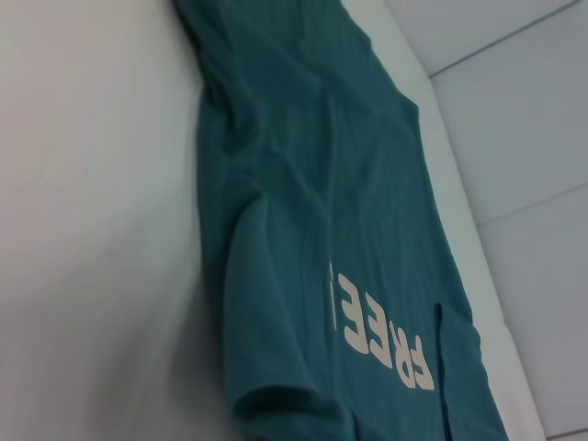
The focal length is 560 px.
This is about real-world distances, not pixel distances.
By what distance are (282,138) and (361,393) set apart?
0.574 feet

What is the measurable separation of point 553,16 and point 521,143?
0.279 metres

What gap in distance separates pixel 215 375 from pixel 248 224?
70 mm

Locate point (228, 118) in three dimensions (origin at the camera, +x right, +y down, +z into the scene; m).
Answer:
(-0.033, -0.059, 0.312)

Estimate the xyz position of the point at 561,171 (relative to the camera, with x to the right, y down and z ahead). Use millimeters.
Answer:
(477, -92, 984)

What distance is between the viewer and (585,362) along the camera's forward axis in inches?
33.34

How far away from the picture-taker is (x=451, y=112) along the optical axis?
1.169 metres

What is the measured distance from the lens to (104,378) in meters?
0.189

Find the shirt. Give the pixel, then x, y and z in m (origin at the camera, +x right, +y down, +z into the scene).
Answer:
[322, 231], at (0.022, 0.004, 0.360)

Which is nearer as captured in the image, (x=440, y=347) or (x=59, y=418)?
(x=59, y=418)

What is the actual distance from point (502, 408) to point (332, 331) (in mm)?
421

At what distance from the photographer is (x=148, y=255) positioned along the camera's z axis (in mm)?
231

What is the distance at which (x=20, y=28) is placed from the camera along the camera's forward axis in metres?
0.217

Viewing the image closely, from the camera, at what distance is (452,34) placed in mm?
1131

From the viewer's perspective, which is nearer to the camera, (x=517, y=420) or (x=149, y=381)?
(x=149, y=381)

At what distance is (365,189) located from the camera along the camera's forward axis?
51.0 centimetres

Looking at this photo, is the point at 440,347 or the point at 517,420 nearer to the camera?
the point at 440,347

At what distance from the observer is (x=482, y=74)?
45.50 inches
